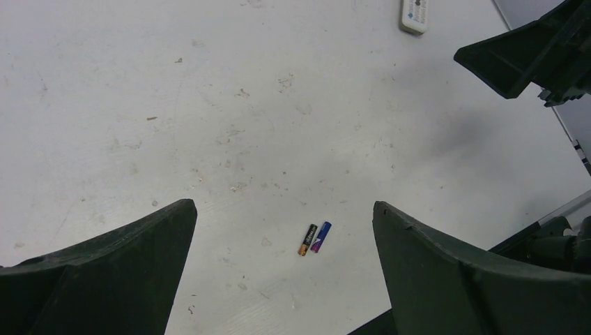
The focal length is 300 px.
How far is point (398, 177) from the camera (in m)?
0.46
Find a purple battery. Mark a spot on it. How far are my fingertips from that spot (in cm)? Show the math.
Where the fingertips would meet: at (283, 205), depth ≈ 14.9 cm
Purple battery: at (327, 225), depth ≈ 40.3 cm
Forward = object depth − fingertip depth = 40.3 − 14.9 = 25.4 cm
Right of the fingertips ≈ 5.0 cm
Down from the fingertips ≈ 5.5 cm
Straight-line distance = √(forward² + right² + down²) = √(25.4² + 5.0² + 5.5²) = 26.5 cm
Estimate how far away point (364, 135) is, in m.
0.46
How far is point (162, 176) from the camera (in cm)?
37.1
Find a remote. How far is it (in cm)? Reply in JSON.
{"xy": [413, 13], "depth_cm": 52.7}
